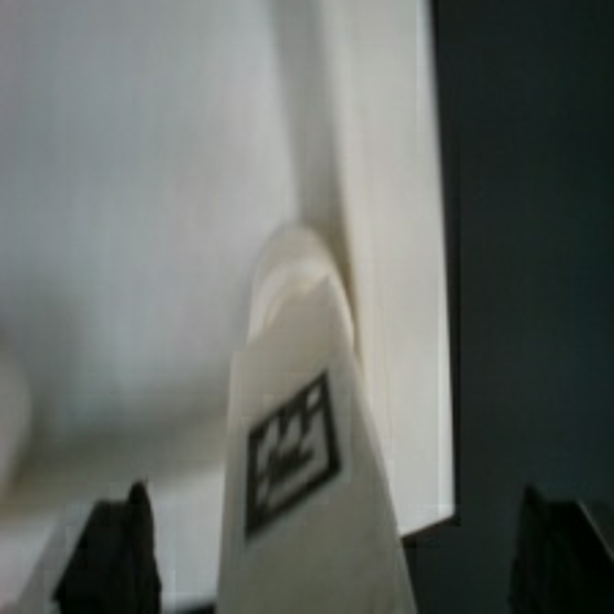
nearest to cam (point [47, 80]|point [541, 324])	point [47, 80]
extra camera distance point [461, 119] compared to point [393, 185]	2.4cm
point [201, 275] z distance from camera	15.7cm
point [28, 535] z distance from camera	15.3cm
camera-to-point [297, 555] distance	7.7cm
